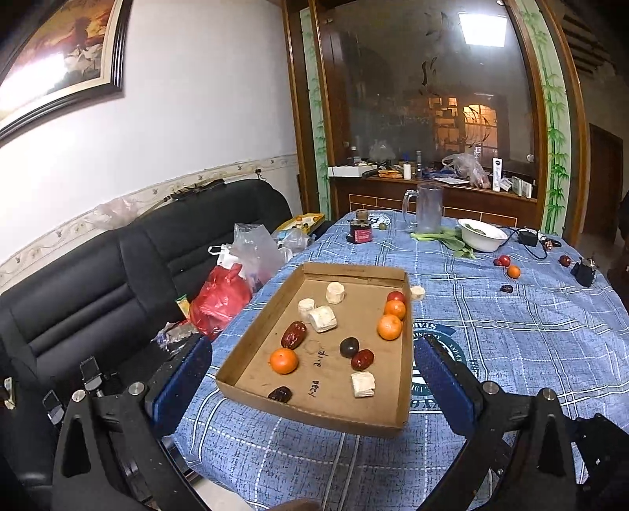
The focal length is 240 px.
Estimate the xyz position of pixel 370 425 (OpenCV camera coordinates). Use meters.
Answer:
(0.050, 0.143, 0.178)

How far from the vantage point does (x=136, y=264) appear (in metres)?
0.83

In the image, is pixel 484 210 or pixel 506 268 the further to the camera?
pixel 484 210

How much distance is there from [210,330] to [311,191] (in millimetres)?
1248

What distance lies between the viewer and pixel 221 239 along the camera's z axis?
115.8 centimetres

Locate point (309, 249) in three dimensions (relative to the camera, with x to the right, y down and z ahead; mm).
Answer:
(-9, -39, 602)

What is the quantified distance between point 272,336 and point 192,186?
1206mm

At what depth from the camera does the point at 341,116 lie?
1.35 m

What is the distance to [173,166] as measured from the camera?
1101 mm

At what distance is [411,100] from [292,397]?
1.48 m

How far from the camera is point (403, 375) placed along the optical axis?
0.25 metres

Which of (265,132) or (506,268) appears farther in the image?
(265,132)

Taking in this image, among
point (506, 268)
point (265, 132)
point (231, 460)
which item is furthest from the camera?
point (265, 132)

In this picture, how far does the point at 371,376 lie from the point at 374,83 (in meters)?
1.56

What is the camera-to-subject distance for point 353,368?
27.4 cm

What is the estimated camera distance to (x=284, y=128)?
65.57 inches

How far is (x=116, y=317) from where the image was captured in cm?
72.7
